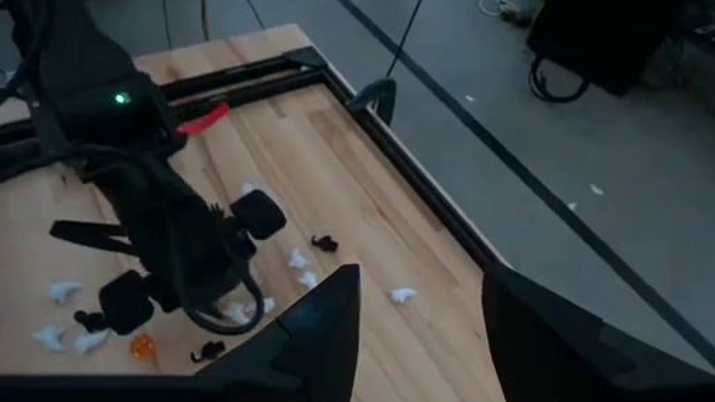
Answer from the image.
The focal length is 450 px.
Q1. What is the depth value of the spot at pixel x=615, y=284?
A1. 1.62 m or so.

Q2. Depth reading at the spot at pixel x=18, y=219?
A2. Looks like 0.57 m.

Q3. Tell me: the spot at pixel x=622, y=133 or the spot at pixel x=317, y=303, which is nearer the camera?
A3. The spot at pixel x=317, y=303 is nearer.

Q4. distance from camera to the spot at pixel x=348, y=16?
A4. Approximately 2.59 m.

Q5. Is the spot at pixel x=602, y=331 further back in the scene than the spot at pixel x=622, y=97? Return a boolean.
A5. False

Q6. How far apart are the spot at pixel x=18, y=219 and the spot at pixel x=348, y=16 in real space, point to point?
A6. I get 2.32 m.

